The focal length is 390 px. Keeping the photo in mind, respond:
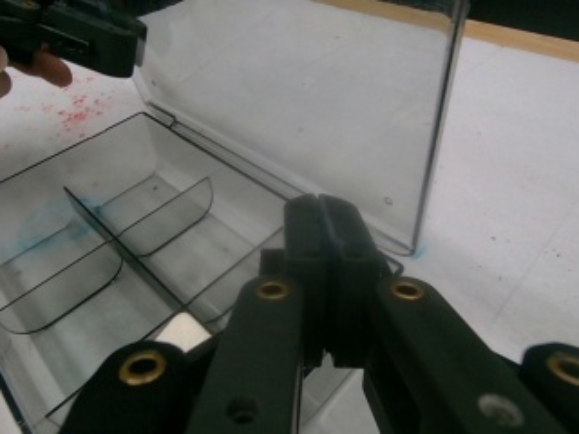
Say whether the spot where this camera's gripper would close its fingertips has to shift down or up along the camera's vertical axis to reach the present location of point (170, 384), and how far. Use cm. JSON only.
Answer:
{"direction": "down", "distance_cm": 1.7}

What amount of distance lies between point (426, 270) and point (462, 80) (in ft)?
0.689

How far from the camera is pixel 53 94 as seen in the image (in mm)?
360

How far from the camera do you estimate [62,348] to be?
177 millimetres

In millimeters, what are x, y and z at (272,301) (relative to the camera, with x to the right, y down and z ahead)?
(-3, 15, 69)

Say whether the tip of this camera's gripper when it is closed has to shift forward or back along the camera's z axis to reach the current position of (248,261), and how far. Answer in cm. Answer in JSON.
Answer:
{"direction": "forward", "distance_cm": 9.4}

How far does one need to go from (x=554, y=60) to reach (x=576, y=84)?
43 mm

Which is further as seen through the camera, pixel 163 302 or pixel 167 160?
pixel 167 160

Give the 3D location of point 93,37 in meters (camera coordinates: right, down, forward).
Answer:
(-0.093, -0.086, 0.185)

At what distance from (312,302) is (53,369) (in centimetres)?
14.9

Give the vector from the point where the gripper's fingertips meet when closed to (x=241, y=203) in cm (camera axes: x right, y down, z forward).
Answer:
(-3.7, -1.5, 12.5)

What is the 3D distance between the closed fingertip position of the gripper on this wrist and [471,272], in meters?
0.117

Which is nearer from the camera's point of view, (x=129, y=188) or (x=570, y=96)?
(x=129, y=188)

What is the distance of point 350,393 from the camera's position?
0.156m

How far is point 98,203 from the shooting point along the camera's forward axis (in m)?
0.247

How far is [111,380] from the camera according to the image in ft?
0.177

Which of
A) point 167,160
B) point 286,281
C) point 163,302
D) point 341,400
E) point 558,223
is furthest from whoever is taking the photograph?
point 167,160

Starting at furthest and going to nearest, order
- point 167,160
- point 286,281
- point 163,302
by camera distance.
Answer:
point 167,160, point 163,302, point 286,281

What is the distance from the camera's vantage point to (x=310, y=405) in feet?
0.501

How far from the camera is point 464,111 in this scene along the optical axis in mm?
296

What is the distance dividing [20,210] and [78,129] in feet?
0.306

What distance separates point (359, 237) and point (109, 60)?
16.9 cm

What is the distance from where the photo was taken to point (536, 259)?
0.196m

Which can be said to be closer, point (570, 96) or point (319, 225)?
point (319, 225)

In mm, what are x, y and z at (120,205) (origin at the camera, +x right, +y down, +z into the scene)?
(-106, -7, 245)

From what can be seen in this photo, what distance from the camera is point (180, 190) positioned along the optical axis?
0.252 meters

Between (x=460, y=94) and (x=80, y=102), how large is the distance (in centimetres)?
32.3
